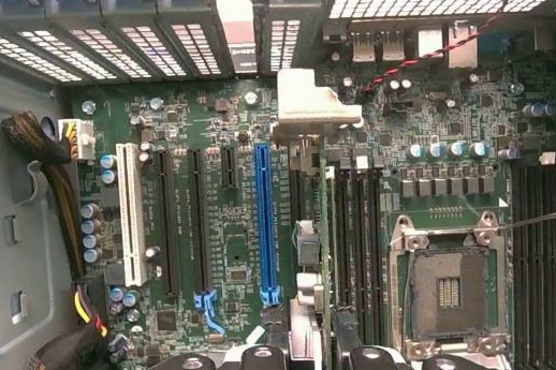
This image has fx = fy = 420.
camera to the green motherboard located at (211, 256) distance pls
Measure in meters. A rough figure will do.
Roughly 0.27 meters

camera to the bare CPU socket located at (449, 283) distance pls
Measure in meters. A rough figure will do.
Roughly 0.27 meters

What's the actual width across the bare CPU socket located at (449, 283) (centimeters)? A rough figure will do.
Roughly 5 centimeters

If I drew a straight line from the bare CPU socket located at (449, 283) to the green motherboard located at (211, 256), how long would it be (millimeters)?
Roughly 154 millimeters

